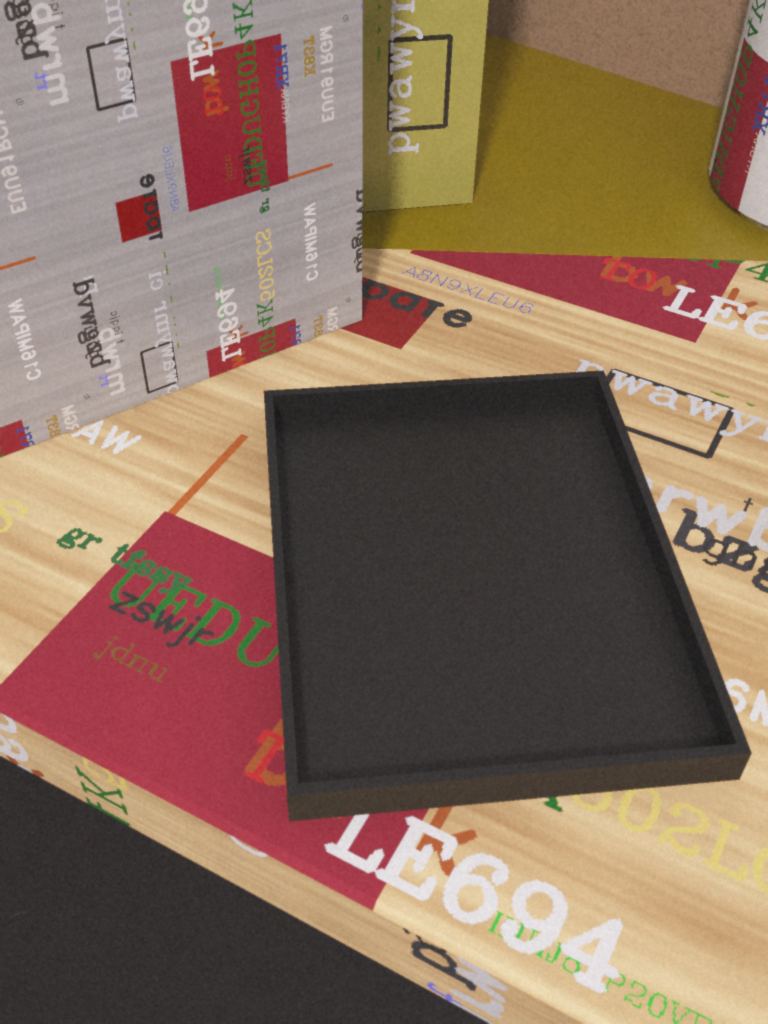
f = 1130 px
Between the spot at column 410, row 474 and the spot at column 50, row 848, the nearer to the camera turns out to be the spot at column 410, row 474.
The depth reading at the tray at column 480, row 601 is 30.3 centimeters.
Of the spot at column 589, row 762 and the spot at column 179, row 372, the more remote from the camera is the spot at column 179, row 372.
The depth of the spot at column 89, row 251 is 31.6 centimeters.
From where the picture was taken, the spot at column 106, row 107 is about 29.2 centimeters away.
